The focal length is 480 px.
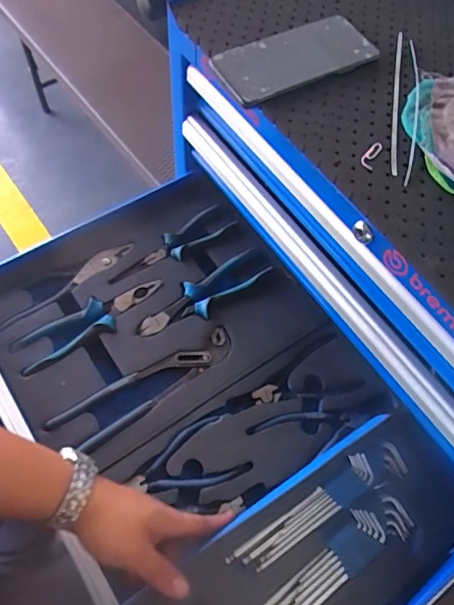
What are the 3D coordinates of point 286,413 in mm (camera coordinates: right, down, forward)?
(71, 132, 570)

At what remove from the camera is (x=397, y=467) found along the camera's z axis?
21.32 inches

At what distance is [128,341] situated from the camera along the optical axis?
60.1cm

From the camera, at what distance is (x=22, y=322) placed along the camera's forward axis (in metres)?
0.606

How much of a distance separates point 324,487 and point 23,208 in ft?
4.894

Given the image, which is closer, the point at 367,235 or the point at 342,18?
the point at 367,235

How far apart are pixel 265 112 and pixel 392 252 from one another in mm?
184

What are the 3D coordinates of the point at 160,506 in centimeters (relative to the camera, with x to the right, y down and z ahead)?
(-6.1, 18.9, 44.3)

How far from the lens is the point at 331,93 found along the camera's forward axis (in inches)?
18.49

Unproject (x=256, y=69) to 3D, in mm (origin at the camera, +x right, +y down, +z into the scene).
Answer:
(29, -227, 465)

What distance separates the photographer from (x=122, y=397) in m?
0.566

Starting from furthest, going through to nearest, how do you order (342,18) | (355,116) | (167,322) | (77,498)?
(167,322)
(342,18)
(355,116)
(77,498)

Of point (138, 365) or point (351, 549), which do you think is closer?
point (351, 549)

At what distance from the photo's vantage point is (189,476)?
1.742 ft

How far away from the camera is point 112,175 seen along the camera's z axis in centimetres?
175.9

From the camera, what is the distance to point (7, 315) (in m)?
0.609

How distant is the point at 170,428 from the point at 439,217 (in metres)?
0.360

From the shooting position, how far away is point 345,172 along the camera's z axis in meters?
0.425

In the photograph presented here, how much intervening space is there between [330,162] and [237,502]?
1.210 feet

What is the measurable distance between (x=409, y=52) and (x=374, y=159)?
158 millimetres

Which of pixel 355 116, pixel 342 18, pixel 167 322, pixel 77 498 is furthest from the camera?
pixel 167 322

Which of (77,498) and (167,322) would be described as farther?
(167,322)

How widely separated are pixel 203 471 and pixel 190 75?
0.460 meters
